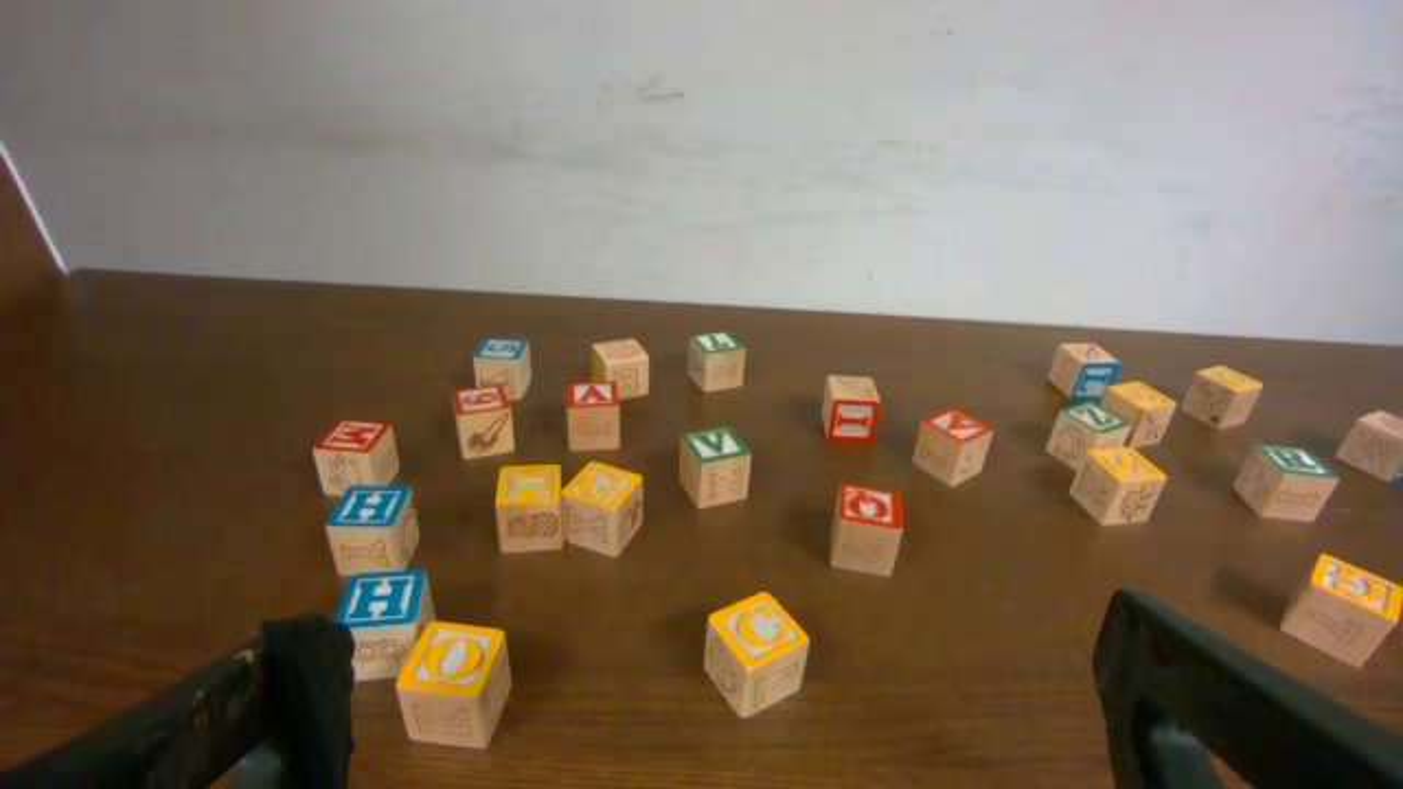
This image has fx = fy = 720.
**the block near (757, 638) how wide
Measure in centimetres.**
4.3

